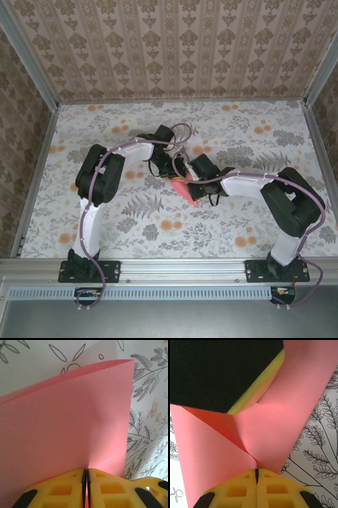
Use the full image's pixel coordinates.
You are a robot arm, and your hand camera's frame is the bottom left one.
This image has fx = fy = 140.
The Euclidean distance from the gripper fingertips to the sheet near (57, 420) is 0.05 m.
